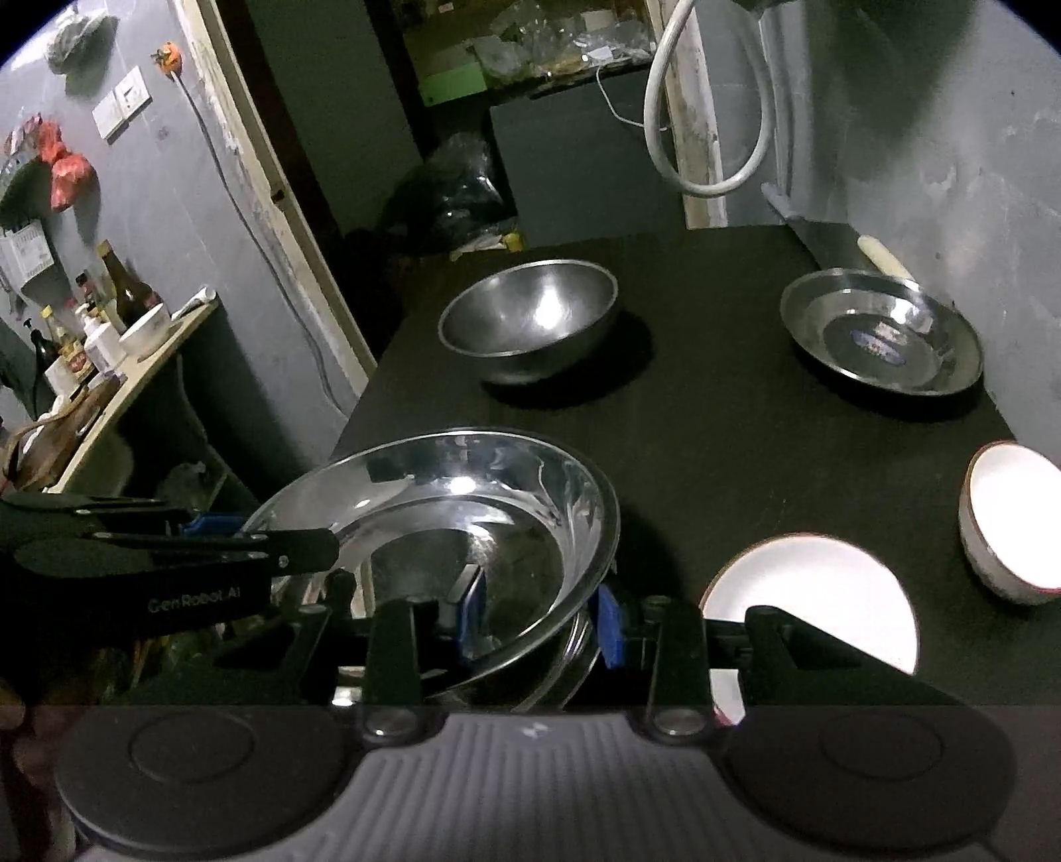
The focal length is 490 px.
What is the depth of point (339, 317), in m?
0.912
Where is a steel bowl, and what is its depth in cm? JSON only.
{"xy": [528, 319], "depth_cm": 37.6}
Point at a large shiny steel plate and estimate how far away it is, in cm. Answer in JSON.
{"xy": [465, 504], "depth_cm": 22.0}
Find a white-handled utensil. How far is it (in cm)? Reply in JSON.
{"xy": [886, 259], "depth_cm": 32.1}
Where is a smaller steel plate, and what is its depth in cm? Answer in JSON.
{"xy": [882, 339], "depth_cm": 28.0}
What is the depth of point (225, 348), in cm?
92.4
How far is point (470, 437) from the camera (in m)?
0.221
